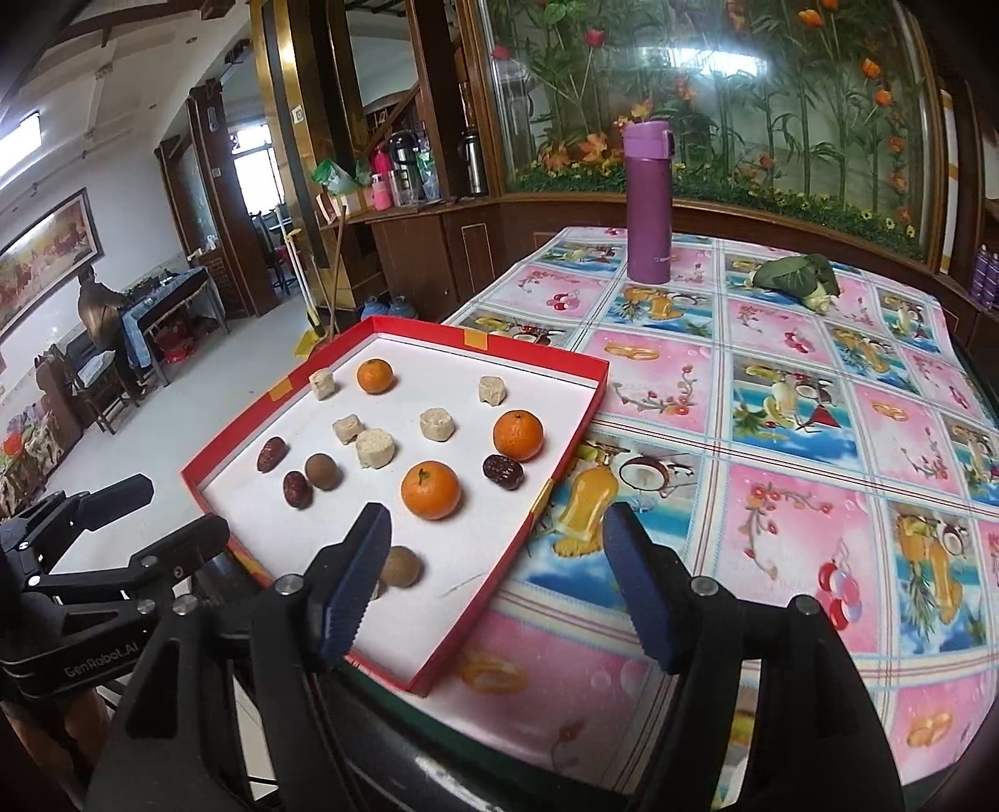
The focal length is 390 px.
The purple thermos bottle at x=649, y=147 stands 8.2 inches high.
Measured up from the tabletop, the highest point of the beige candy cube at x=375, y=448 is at 1.1 inches.
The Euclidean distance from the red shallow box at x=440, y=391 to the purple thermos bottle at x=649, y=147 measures 15.0 inches.
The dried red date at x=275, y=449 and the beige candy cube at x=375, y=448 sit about 3.7 inches from each other.
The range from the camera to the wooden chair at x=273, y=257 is 125.8 inches.
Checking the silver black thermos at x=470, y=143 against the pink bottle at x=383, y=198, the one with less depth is the silver black thermos.
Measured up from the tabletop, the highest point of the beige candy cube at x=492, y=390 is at 0.9 inches.
